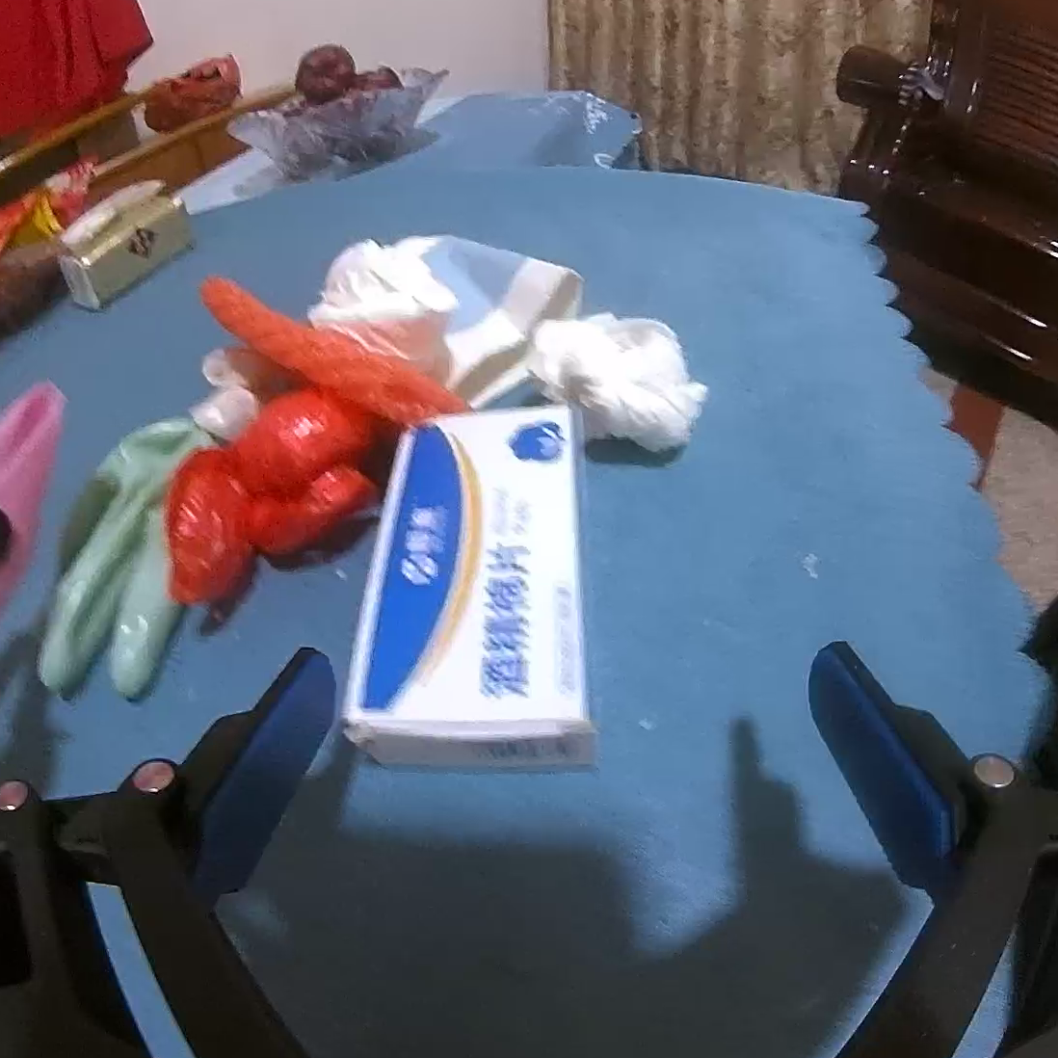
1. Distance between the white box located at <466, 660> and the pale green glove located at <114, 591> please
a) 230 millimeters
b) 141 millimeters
b
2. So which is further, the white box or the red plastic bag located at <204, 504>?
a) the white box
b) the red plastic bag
b
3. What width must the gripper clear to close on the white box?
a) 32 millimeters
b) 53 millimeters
b
